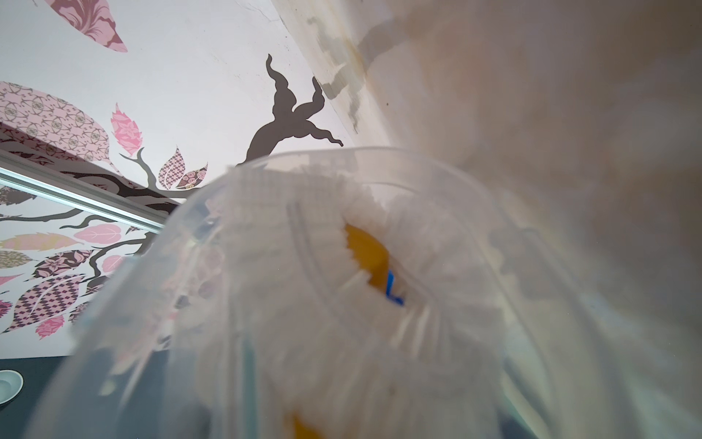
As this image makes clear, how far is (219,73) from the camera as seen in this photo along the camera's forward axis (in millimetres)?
397

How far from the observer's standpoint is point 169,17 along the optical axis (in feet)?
1.069

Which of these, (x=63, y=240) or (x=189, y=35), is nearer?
(x=189, y=35)

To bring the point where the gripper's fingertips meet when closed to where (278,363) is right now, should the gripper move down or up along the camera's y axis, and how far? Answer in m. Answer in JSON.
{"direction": "up", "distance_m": 0.023}

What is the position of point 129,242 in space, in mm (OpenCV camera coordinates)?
(-463, 64, 537)

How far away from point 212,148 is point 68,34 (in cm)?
21.7

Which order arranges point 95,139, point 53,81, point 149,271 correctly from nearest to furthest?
point 149,271 → point 53,81 → point 95,139

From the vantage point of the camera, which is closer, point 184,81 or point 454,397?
point 454,397

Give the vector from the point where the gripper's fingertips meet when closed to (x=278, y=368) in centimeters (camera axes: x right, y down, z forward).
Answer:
(-1.3, -2.3, -4.8)

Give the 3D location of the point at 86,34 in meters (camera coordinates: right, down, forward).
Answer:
(-0.323, -0.207, 0.309)

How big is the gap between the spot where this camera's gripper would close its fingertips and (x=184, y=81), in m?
0.450

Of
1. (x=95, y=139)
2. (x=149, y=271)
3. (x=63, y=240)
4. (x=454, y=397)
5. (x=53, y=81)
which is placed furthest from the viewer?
(x=63, y=240)

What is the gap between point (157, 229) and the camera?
1.662 feet

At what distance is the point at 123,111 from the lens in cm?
38.0

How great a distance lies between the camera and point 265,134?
1.648 feet

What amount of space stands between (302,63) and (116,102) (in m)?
0.290

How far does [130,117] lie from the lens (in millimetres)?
390

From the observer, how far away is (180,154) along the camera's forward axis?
1.522 ft

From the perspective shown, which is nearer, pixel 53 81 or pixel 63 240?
pixel 53 81

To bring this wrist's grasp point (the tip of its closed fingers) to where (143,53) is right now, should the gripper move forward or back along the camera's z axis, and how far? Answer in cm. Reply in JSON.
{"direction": "forward", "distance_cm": 24.8}

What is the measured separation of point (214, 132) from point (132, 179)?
17.0cm

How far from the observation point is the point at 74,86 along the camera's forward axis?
13.29 inches

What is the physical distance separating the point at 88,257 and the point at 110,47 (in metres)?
0.419

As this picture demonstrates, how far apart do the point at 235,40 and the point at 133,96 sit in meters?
0.173

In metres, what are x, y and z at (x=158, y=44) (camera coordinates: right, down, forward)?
(-0.256, -0.217, 0.342)

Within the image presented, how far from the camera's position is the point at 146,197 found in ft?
1.606
